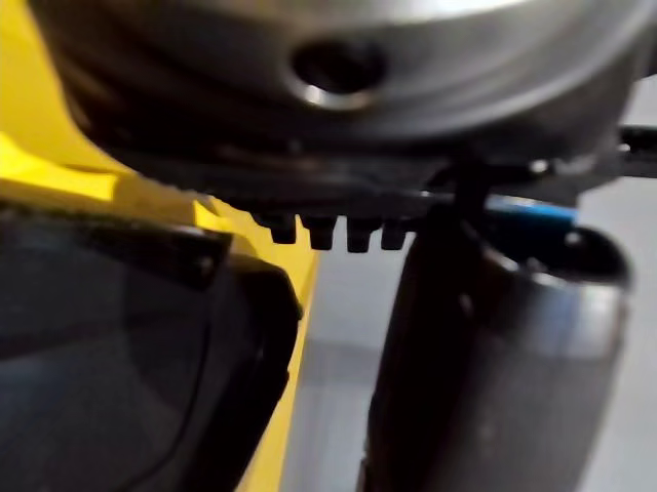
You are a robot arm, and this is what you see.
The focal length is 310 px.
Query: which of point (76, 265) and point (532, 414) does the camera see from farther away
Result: point (76, 265)
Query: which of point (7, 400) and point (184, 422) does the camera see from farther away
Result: point (184, 422)
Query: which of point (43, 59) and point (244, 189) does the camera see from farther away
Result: point (43, 59)
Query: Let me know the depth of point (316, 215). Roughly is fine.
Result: 0.08 meters
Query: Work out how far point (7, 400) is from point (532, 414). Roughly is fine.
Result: 0.10 meters
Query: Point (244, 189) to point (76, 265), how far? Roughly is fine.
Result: 0.05 meters
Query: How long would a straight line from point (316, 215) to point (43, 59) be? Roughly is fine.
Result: 0.09 meters
